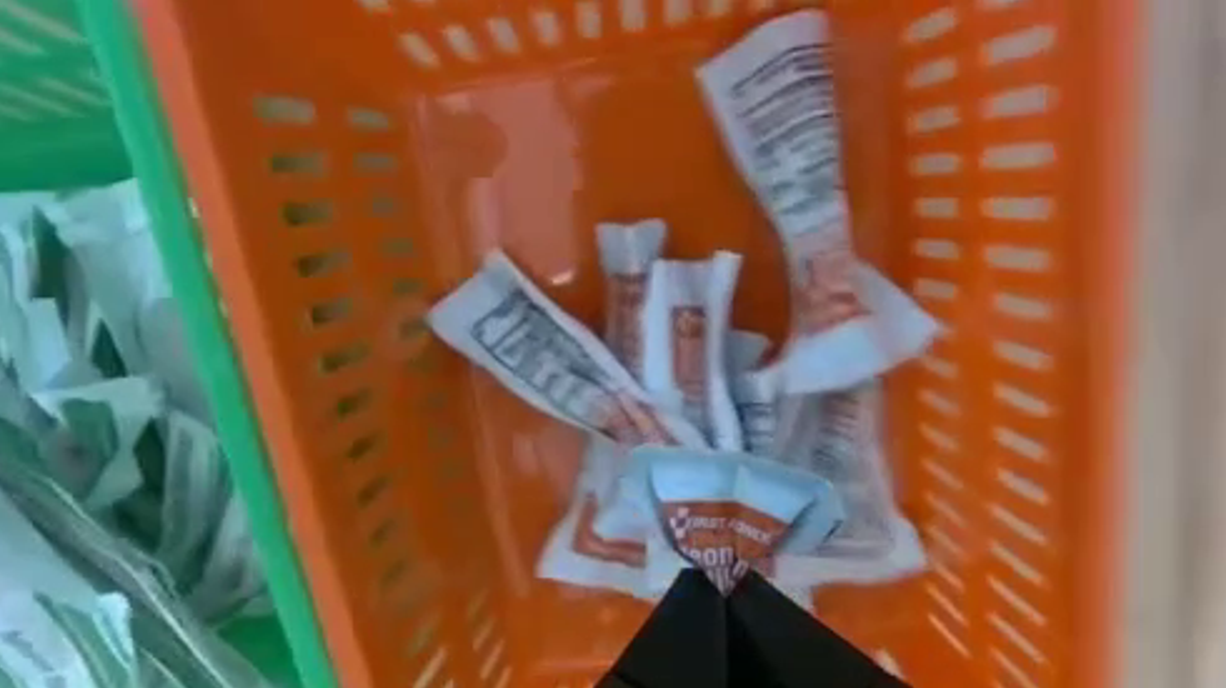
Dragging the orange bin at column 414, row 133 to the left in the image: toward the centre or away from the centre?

away from the centre

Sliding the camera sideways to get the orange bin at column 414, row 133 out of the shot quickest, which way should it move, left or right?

right

